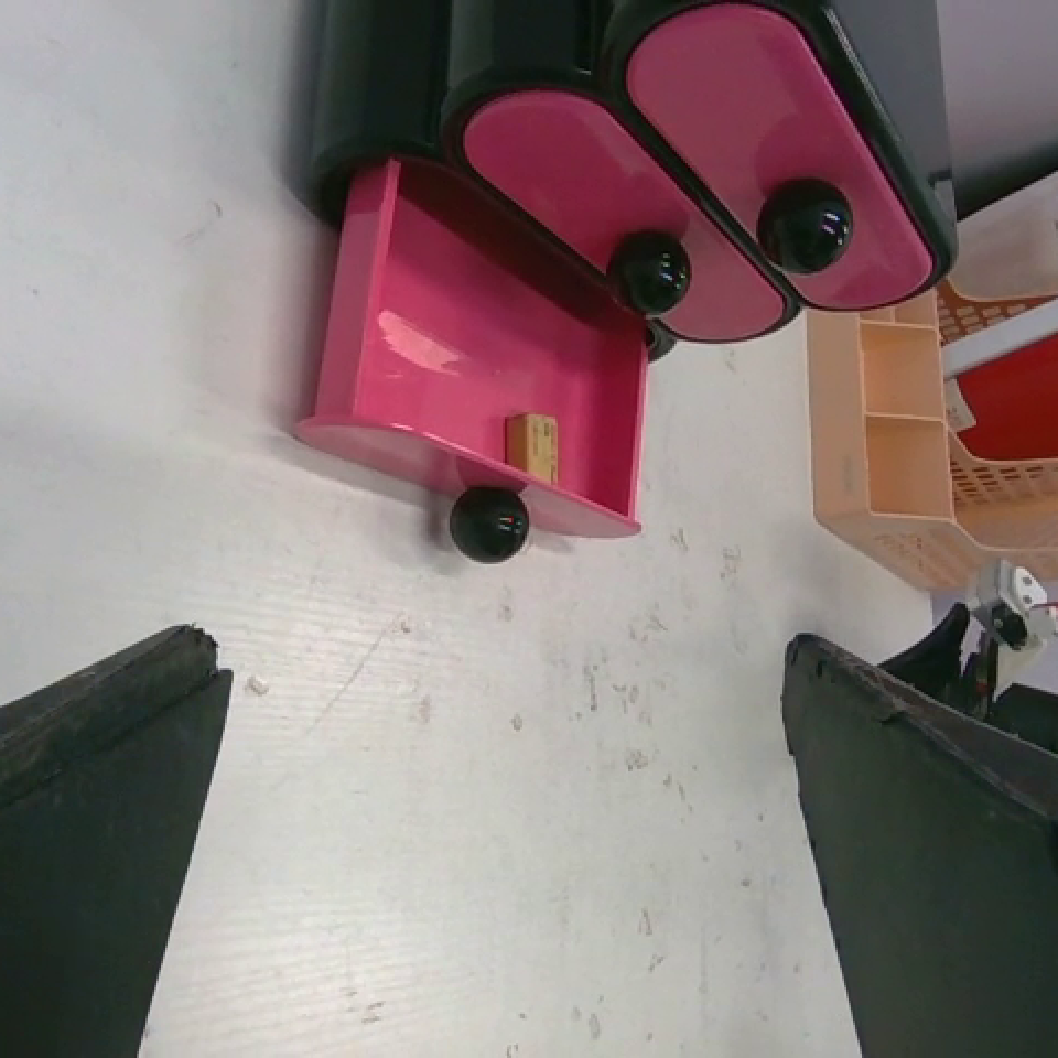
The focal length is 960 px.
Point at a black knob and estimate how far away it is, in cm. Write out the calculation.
Position in the image: (805, 230)
Endpoints: (805, 181), (805, 274)
Apparent size = 274 - 181 = 93 px
True size ≈ 2.9 cm
Distance from the camera = focal length × true size / apparent size = 960 × 2.9 / 93 = 29.9 cm
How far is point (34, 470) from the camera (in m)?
0.25
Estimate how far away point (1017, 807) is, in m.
0.08
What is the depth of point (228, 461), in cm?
30.0
